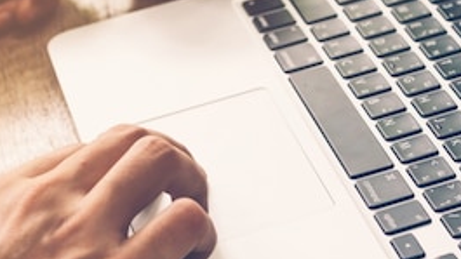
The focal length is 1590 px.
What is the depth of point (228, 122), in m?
0.78
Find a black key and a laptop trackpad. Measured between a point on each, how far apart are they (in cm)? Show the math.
Black key: at (340, 122), depth ≈ 75.6 cm
Laptop trackpad: at (247, 162), depth ≈ 75.2 cm
Gap across the image ≈ 4.8 cm
Depth gap = 75.6 − 75.2 = 0.4 cm
Distance = √(gap across the image² + depth gap²) = √(4.8² + 0.4²) = 4.8 cm
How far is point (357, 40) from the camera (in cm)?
80.5
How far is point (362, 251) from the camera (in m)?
0.69
